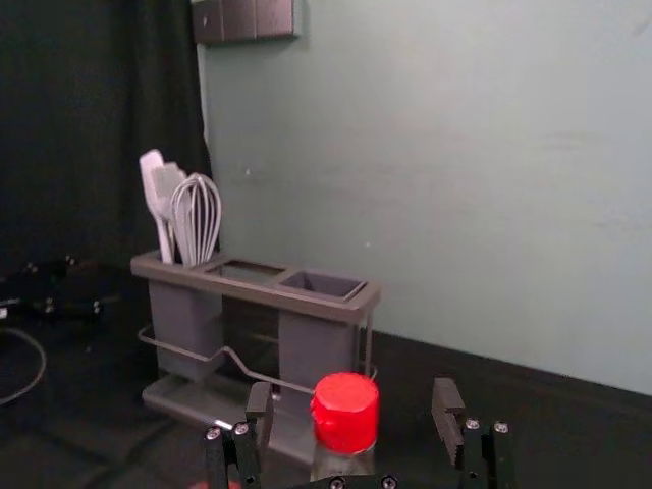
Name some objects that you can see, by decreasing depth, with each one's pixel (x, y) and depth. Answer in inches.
1. black curtain: [88, 88], 32.2 in
2. white spatula: [152, 160], 15.4 in
3. gray utensil holder: [183, 318], 14.9 in
4. gray utensil holder: [311, 348], 12.7 in
5. bottle with red cap: [344, 406], 6.6 in

